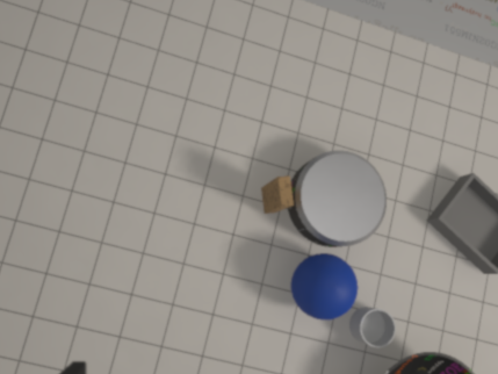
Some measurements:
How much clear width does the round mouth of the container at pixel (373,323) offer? Approx. 31 millimetres
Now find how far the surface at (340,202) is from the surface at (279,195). Approx. 65 millimetres
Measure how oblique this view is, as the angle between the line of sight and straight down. Approx. 15°
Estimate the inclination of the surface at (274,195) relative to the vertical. Approx. 1°
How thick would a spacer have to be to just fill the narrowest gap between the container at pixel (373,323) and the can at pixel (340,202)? Approx. 59 millimetres
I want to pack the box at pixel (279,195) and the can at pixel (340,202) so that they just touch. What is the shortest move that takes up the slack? Approx. 11 millimetres
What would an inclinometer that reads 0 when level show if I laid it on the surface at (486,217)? Approx. 0°
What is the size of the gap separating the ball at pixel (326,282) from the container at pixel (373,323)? Approx. 18 millimetres
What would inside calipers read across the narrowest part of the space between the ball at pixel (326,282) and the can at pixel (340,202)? Approx. 8 millimetres
